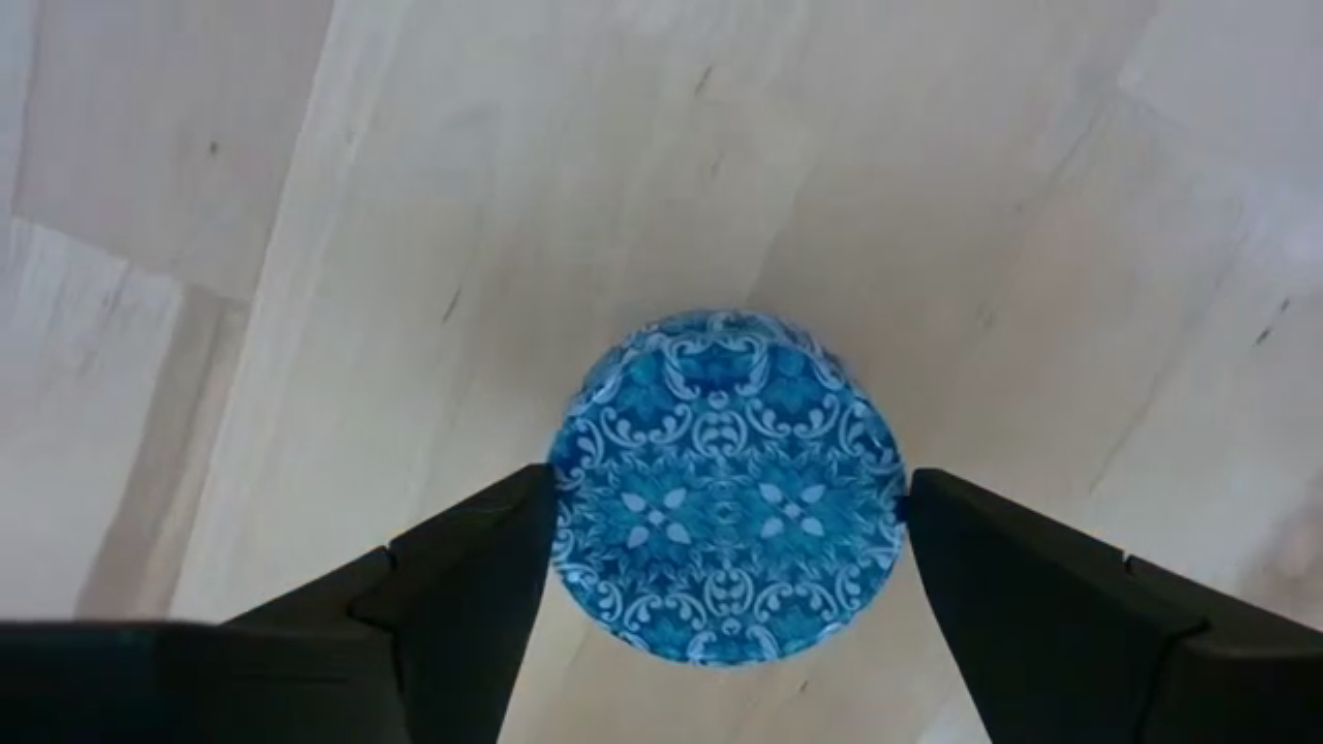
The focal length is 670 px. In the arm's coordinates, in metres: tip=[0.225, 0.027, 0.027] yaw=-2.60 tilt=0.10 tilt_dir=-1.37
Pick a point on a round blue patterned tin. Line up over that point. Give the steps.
Round blue patterned tin: at (728, 463)
Spot straight below the gripper: (727, 488)
Gap right in the image ~ 0.000 m
Gap up in the image ~ 0.004 m
Image right, in the arm's axes = (cos(yaw), sin(yaw)) = (cos(-2.60), sin(-2.60)) = (-0.857, -0.516)
Image up, in the arm's axes = (-sin(yaw), cos(yaw)) = (0.516, -0.857)
Move = gap right * image right + gap up * image up = 0.000 * (-0.857, -0.516) + 0.004 * (0.516, -0.857) = (0.002, -0.003) m
New position = tip + move = (0.225, 0.027) + (0.002, -0.003) = (0.227, 0.024) m
Distance to move = sqrt(0.002**2 + (-0.003)**2) = 0.004 m
Lined up to begin with (within 0.02 m)? 0.004 < 0.02, so yes
